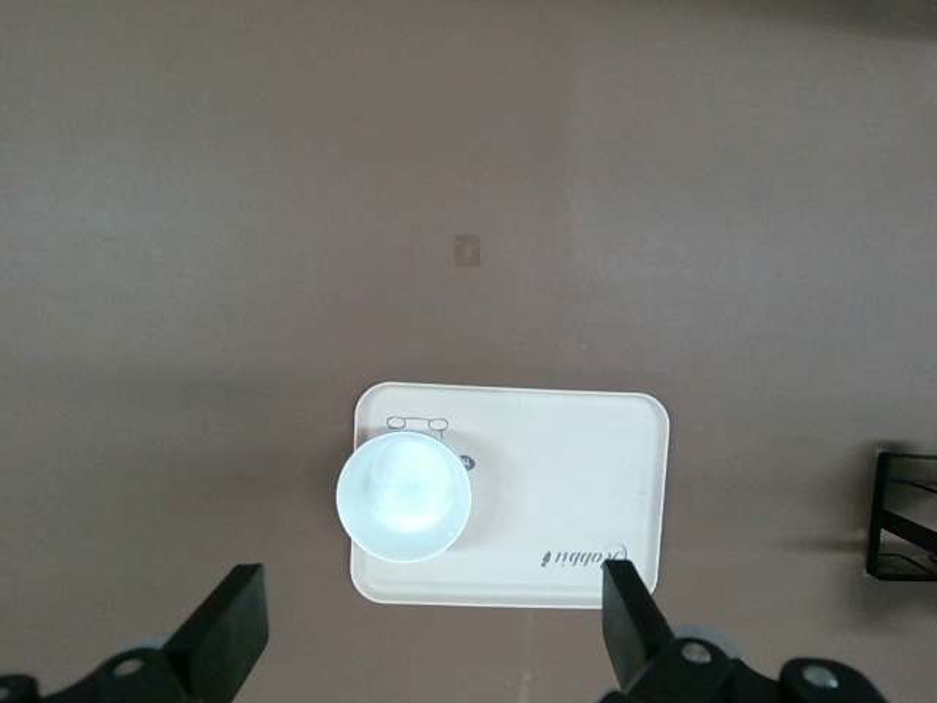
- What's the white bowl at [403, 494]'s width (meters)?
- It measures about 0.120m.
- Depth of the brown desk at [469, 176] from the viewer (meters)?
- Depth: 0.538m.
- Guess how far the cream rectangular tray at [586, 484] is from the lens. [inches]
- It's roughly 22.2in from the lens.
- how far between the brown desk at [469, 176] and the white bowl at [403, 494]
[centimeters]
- Roughly 30.9cm in a straight line.
